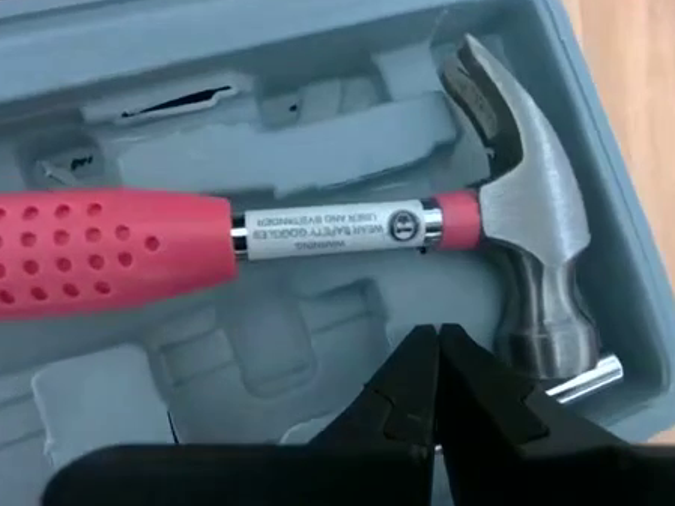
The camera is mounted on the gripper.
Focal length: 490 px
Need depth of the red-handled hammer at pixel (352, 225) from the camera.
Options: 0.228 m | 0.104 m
0.104 m
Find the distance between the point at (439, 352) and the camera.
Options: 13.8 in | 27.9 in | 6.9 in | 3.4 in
3.4 in
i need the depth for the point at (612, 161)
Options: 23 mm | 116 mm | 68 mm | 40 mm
116 mm
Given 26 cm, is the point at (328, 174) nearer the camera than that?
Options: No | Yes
Yes
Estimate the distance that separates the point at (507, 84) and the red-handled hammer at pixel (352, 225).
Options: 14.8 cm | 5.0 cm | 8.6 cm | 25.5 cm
5.0 cm
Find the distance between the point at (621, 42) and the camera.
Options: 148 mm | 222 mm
148 mm
